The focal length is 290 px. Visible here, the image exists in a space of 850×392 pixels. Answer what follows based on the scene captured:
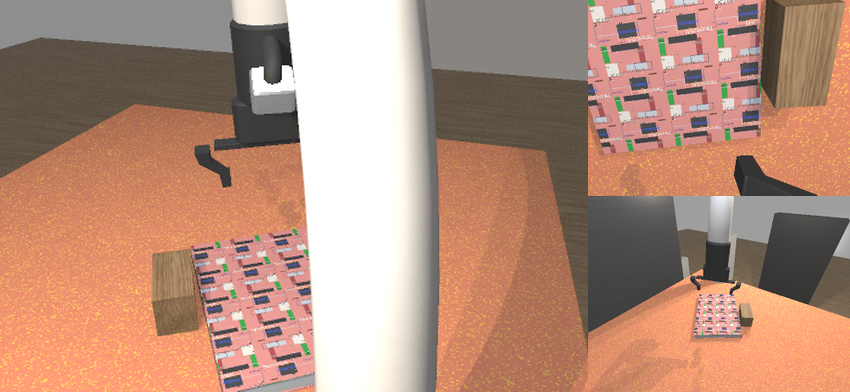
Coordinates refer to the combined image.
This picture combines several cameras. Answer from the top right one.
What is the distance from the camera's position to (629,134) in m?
0.288

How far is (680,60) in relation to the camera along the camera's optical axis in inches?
10.11

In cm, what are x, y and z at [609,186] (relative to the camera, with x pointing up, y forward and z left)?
(-11.0, 34.2, 13.5)

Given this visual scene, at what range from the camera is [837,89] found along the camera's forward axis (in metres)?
0.315

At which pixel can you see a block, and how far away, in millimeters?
(800,48), 235 millimeters

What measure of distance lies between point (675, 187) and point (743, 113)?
5.42 inches

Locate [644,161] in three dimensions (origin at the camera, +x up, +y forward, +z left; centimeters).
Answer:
(-7.5, 33.0, 8.7)

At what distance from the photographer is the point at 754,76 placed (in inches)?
10.84

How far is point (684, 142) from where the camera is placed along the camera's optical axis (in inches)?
11.87

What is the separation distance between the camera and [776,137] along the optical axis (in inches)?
13.23

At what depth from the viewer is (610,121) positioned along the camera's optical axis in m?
0.277

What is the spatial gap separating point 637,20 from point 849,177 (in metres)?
0.308

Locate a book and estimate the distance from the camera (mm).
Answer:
[662,35], 243 mm

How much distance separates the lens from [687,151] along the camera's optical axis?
0.330m
